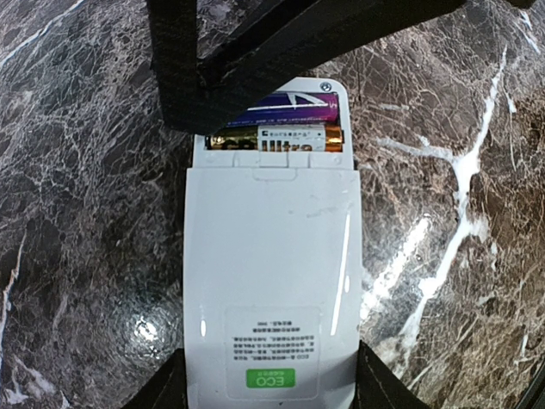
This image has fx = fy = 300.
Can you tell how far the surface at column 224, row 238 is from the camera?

8.5 cm

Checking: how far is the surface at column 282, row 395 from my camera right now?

7.8 cm

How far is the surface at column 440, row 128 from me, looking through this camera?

11.1 cm

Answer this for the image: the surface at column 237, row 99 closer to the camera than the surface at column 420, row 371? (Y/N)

Y

